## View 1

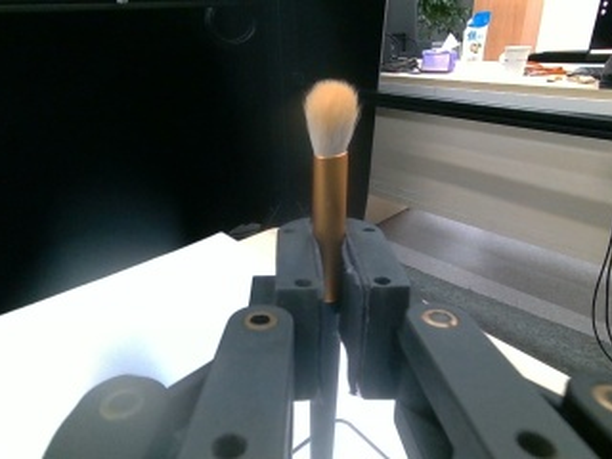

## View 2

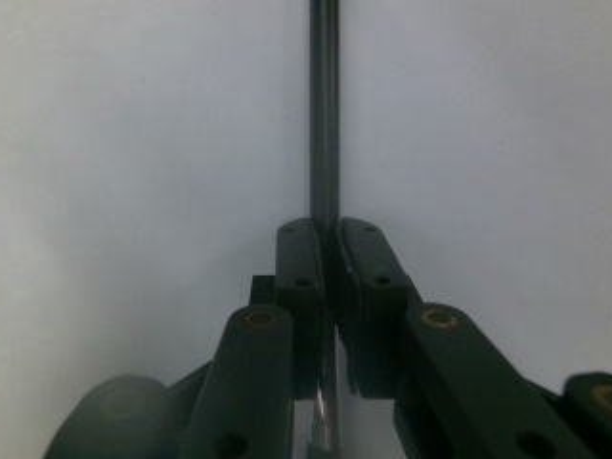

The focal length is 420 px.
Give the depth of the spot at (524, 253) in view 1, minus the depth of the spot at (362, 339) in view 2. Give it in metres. 1.65 m
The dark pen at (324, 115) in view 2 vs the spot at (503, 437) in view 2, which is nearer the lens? The spot at (503, 437) in view 2
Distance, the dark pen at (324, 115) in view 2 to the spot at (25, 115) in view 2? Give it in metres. About 0.08 m
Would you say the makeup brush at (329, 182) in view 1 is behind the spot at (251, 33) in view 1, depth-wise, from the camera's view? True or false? False
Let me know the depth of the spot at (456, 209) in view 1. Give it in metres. About 1.50 m
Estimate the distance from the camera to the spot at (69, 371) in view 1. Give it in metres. About 0.36 m
